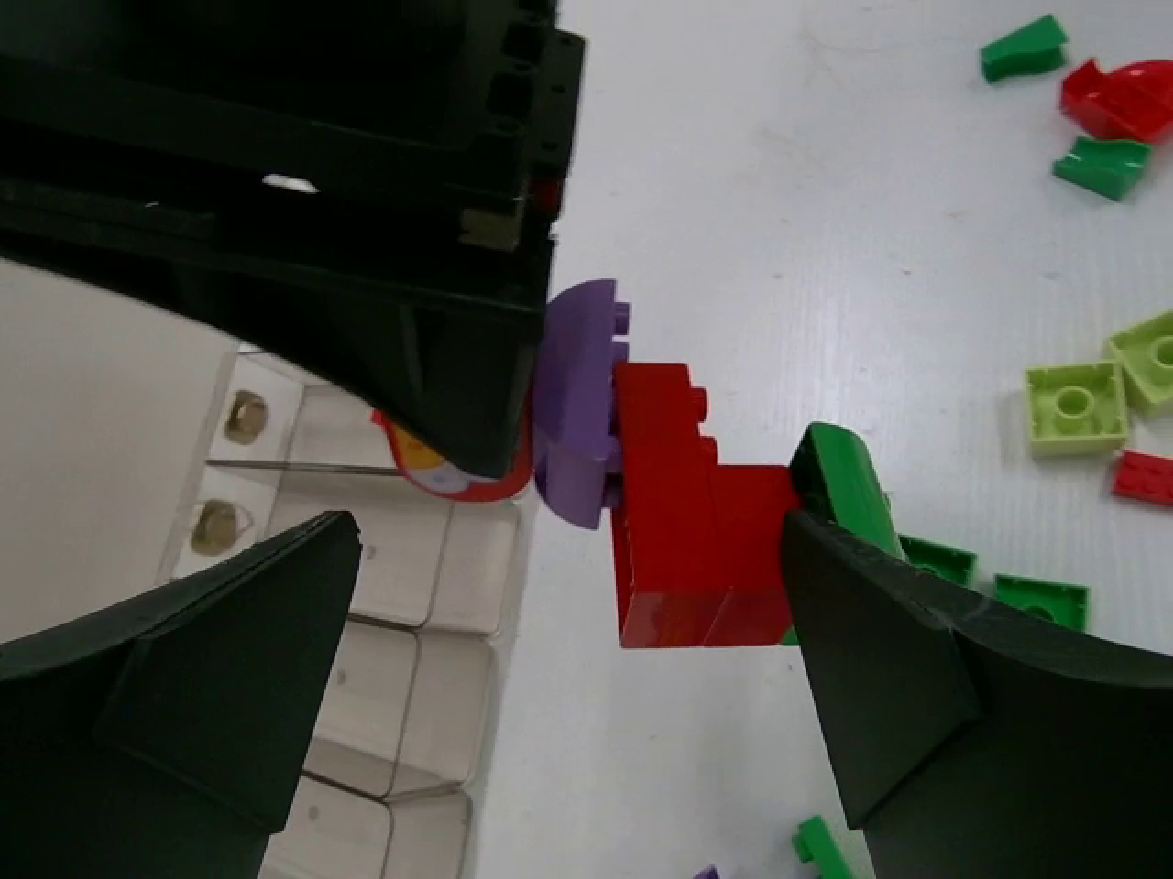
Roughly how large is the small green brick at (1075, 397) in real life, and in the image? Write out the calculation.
True size ≈ 3.5 cm
Edges: (1073, 365), (1080, 453)
Size in the image = sqrt((1080 - 1073)^2 + (453 - 365)^2) = 88 px
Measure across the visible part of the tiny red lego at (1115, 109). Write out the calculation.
True size ≈ 2.9 cm
Edges: (1115, 137), (1117, 69)
Size in the image = sqrt((1117 - 1115)^2 + (137 - 69)^2) = 68 px
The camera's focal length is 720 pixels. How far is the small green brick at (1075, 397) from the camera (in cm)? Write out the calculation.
Distance = focal length * true size / size in the image = 720 * 3.5 / 88 = 28.6 cm
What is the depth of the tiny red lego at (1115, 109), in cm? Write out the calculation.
Distance = focal length * true size / size in the image = 720 * 2.9 / 68 = 30.7 cm
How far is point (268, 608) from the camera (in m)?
0.112
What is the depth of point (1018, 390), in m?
0.305
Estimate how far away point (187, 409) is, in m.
0.560
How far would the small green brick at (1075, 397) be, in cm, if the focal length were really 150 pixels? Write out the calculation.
Distance = focal length * true size / size in the image = 150 * 3.5 / 88 = 6.0 cm
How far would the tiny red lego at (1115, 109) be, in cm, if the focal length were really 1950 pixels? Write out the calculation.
Distance = focal length * true size / size in the image = 1950 * 2.9 / 68 = 83.2 cm
